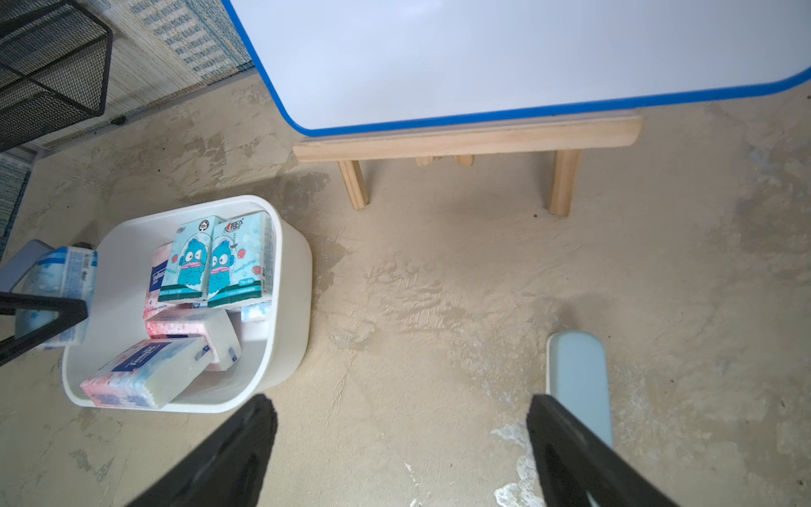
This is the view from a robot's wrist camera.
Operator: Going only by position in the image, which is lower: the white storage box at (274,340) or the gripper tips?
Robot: the gripper tips
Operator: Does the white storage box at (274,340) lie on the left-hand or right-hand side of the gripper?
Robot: left
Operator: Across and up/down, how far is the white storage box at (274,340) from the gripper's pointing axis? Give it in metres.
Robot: 0.096 metres to the left / 0.063 metres down
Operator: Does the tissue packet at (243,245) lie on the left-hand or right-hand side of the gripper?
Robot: left
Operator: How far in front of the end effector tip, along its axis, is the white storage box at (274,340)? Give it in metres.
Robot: 0.099 metres
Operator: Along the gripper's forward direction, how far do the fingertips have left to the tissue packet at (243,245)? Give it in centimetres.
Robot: 16.2 centimetres
